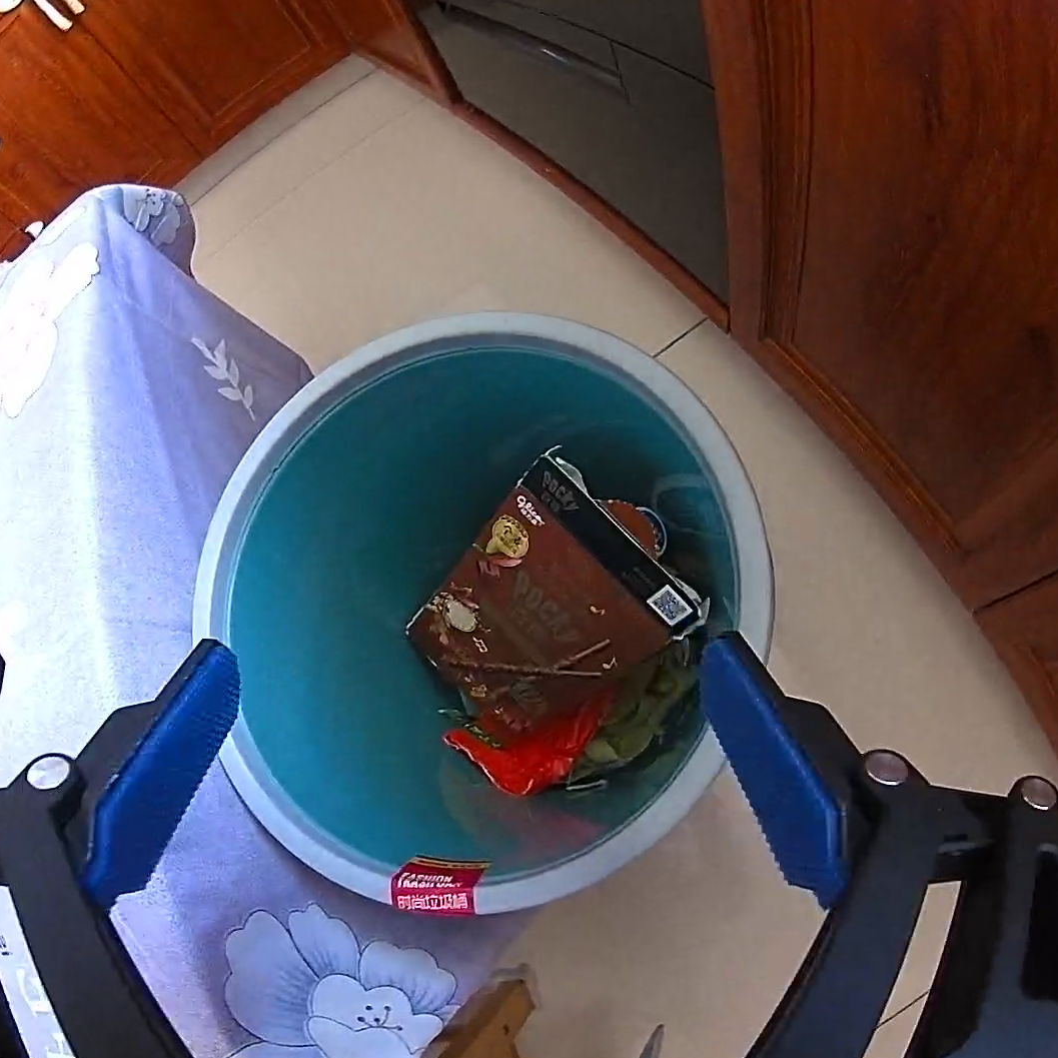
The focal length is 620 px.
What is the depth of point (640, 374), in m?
0.217
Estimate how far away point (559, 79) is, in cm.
52.1
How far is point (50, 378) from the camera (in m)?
0.289
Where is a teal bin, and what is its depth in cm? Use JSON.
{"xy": [354, 502], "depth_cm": 32.0}
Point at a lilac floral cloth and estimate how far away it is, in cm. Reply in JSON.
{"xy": [65, 452], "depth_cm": 25.4}
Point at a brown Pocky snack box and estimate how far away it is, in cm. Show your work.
Pixel: (555, 602)
Edges: (479, 534), (611, 683)
Size in pixels = √((611 − 479)² + (683 − 534)²) = 199 px
Actual size ≈ 10.2 cm
Distance from the camera = focal length × actual size ÷ size in pixels = 620 × 10.2 ÷ 199 = 31.8 cm
